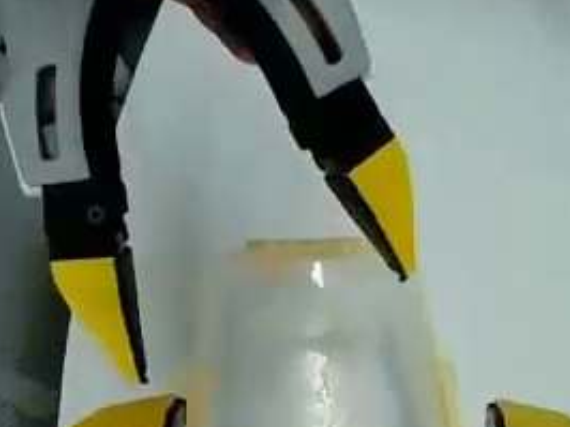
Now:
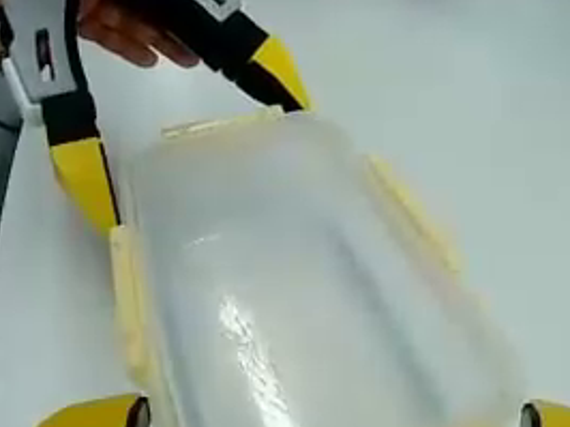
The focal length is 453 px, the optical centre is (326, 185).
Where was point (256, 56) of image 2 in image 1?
[356, 173]
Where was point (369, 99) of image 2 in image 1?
[473, 159]
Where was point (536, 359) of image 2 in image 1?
out of view
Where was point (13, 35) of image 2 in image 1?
moved
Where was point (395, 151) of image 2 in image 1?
[478, 235]
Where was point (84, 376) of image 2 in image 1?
hidden
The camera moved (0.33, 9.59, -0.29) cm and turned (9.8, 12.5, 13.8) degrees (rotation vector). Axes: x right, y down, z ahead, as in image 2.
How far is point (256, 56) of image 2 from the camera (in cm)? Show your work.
In image 1: (356, 173)
Lens distortion: small
Without the rotation = (356, 173) rotated by (-9.8, -12.5, -13.8) degrees = (263, 256)
Parallax in y = 256 - 56 = 200 px
Pixels from centre = 256 - 185 = 71 px
Depth = (focal length * move down - pixels from centre * move ahead) / parallax = (453 * 9.59 - 71 * (-0.29)) / 200 = (4344.27 - (-20.59)) / 200 = 4364.86 / 200 = 21.8 cm
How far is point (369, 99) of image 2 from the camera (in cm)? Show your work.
In image 1: (473, 159)
Lens distortion: too large to triangulate
Depth by eye: about 38.1 cm
